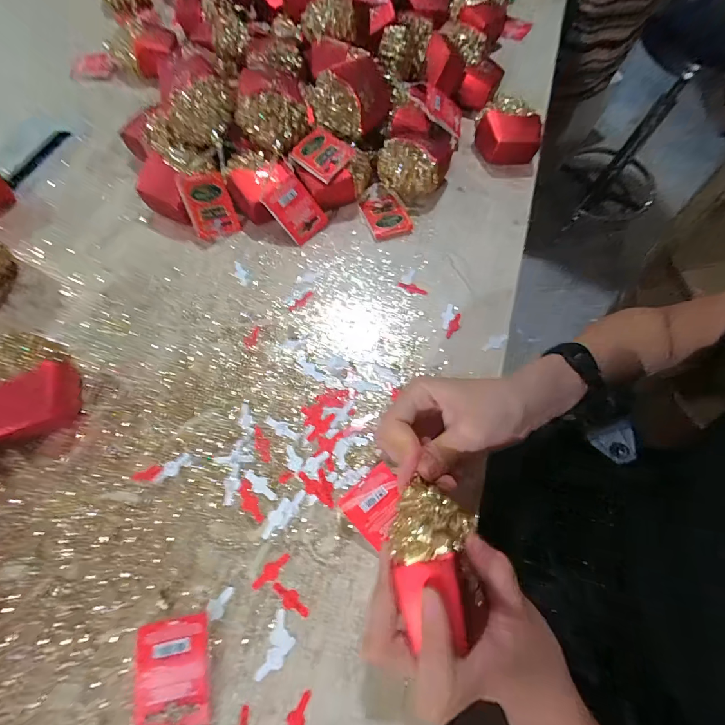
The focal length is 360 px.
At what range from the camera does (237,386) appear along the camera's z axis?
1.040 feet

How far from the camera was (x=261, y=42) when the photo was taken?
1.577 ft

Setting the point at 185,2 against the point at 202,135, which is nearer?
the point at 202,135

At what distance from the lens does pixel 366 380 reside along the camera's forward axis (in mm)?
324

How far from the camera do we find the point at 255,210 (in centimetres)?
37.9

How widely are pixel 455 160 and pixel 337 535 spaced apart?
1.476ft

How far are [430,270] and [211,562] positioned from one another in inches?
12.85

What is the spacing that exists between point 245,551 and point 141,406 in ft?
0.493

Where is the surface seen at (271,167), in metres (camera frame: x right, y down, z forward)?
(-0.097, -0.209, 0.383)

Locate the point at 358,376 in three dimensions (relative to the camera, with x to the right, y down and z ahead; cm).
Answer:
(-0.4, 1.3, 32.5)

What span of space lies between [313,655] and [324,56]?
0.570m

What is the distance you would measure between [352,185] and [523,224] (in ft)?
0.647

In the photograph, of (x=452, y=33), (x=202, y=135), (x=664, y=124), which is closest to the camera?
(x=202, y=135)

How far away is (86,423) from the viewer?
0.976ft

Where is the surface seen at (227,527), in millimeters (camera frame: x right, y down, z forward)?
(-100, 123, 267)

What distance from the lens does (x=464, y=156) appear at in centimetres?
45.9

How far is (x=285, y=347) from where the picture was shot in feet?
1.098

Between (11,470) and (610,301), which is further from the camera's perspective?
(610,301)

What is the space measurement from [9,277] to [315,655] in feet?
1.425

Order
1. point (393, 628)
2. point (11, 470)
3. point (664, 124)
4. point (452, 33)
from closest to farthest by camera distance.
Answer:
point (393, 628), point (11, 470), point (452, 33), point (664, 124)

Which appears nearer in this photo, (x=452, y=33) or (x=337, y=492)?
(x=337, y=492)

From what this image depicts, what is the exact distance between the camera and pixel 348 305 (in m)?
0.358

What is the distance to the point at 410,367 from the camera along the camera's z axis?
0.331 m
